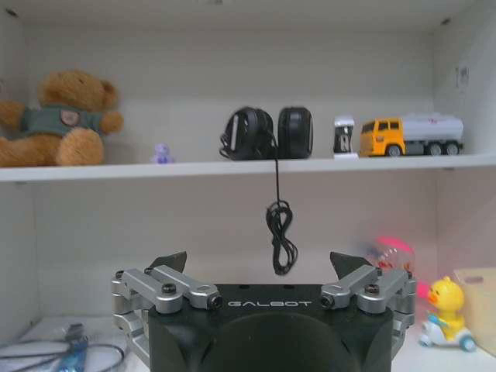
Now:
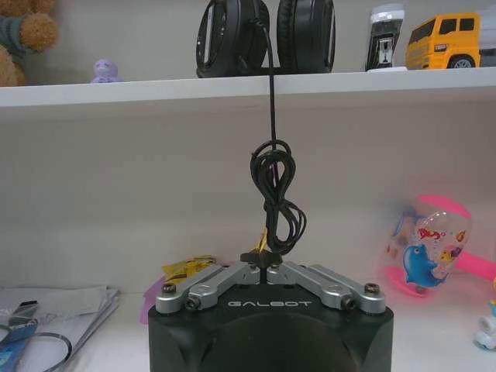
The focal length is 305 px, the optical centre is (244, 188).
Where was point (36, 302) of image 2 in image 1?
[82, 325]
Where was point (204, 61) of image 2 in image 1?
[232, 149]
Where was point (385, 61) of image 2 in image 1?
[344, 149]
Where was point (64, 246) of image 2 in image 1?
[102, 280]
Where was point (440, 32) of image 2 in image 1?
[378, 130]
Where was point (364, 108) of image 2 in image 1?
[335, 174]
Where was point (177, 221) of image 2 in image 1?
[195, 258]
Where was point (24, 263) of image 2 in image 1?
[66, 295]
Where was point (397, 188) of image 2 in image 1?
[362, 232]
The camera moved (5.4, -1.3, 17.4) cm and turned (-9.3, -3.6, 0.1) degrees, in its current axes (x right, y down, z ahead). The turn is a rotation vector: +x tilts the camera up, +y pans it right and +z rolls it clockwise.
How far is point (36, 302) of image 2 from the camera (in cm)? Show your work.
In image 1: (82, 325)
Lens distortion: small
Without the rotation = (82, 325) rotated by (9.3, 3.6, -0.1) degrees = (114, 266)
Disparity in x = 114 - 36 = 78 px
Pixels from centre = 114 - 244 = -130 px
Depth = (focal length × move right - pixels from centre × move ahead) / disparity = (305 × 5.4 - (-130) × 17.4) / 78 = (1647 - (-2262)) / 78 = 3909 / 78 = 50.1 cm
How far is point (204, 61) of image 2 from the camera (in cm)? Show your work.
In image 1: (232, 149)
Lens distortion: small
Without the rotation = (232, 149) rotated by (9.3, 3.6, -0.1) degrees = (251, 97)
Disparity in x = 251 - 204 = 47 px
Pixels from centre = 251 - 244 = 7 px
Depth = (focal length × move right - pixels from centre × move ahead) / disparity = (305 × 5.4 - 7 × 17.4) / 47 = (1647 - 121.8) / 47 = 1525.2 / 47 = 32.5 cm
